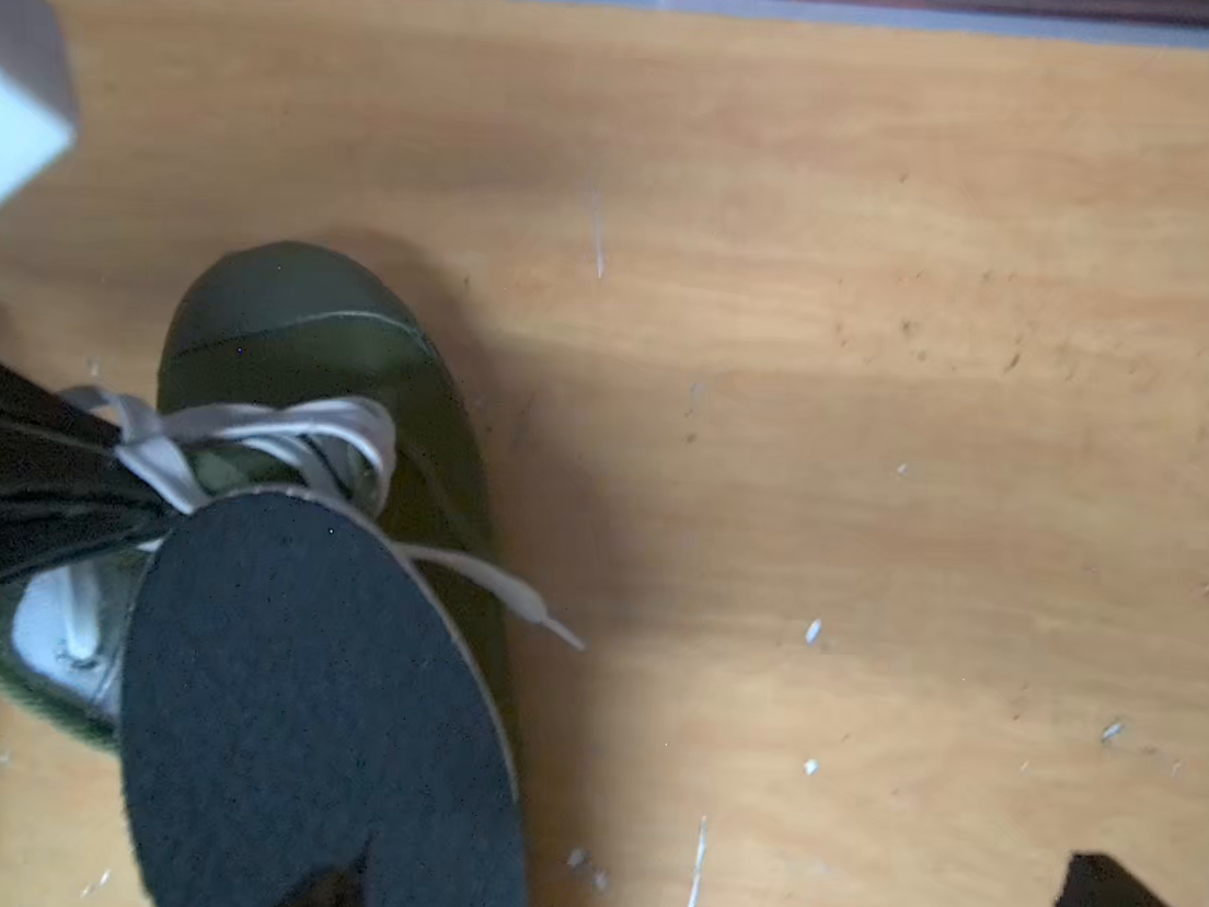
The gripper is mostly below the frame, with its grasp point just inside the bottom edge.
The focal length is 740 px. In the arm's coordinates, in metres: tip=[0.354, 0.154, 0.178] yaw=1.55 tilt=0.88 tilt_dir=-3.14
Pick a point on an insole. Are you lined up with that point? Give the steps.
Insole: pixel (311, 745)
Where the gripper would land if it went straight down: (703, 861)
Error right in the image ≈ -0.090 m
Error up in the image ≈ 0.024 m
Image right, in the arm's axes = (cos(yaw), sin(yaw)) = (cos(1.55), sin(1.55)) = (0.021, 1.000)
Image up, in the arm's axes = (-sin(yaw), cos(yaw)) = (-1.000, 0.021)
Move = error right × image right + error up × image up = -0.090 × (0.021, 1.000) + 0.024 × (-1.000, 0.021) = (-0.026, -0.089) m
Target = tip + move = (0.354, 0.154) + (-0.026, -0.089) = (0.328, 0.065) m
Length of the move = √((-0.026)² + (-0.089)²) = 0.093 m
Lined up (within 0.02 m)? 0.093 ≥ 0.02, so no
